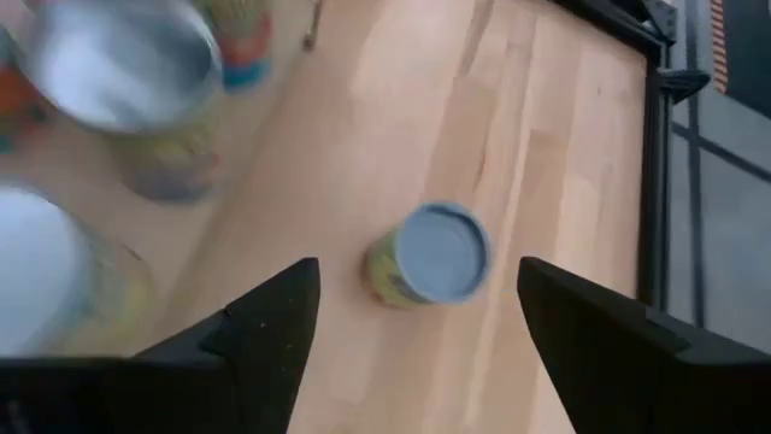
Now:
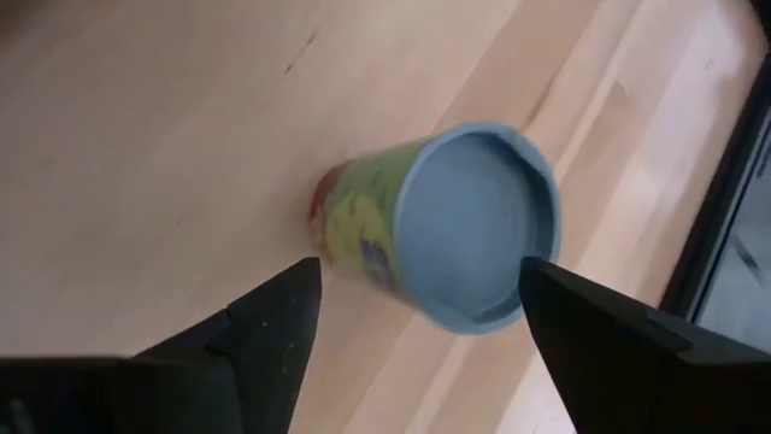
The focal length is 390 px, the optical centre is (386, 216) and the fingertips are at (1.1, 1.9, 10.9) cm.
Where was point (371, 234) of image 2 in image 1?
[391, 270]
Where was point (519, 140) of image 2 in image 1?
[450, 204]
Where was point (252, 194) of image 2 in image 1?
[329, 276]
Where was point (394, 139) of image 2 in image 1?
[394, 218]
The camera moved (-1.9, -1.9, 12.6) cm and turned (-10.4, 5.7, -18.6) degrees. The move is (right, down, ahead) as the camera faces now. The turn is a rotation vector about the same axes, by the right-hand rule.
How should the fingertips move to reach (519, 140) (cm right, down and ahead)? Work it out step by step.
Match in image 1: (450, 204)
Lens distortion: small
Corrected for the turn = (450, 204) rotated by (10.4, -5.7, 18.6) degrees = (424, 149)
Parallax in x = 424 - 519 = -95 px
Pixels from centre = 424 - 386 = 38 px
Depth = (focal length * move right - pixels from centre * move ahead) / parallax = (390 * (-1.9) - 38 * 12.6) / (-95) = (-741 - 478.8) / (-95) = -1219.8 / (-95) = 12.8 cm
Right of the camera = (x - centre x) * depth / focal length = (519 - 386) * 12.8 / 390 = 4.4 cm
Down from the camera = (y - centre y) * depth / focal length = (140 - 216) * 12.8 / 390 = -2.5 cm
Offset = (right, down, depth) - fingertips = (4.4, -2.5, 12.8) - (1.1, 1.9, 10.9) = (3.3, -4.4, 1.9) cm
Would closing now pinch that exact spot? no
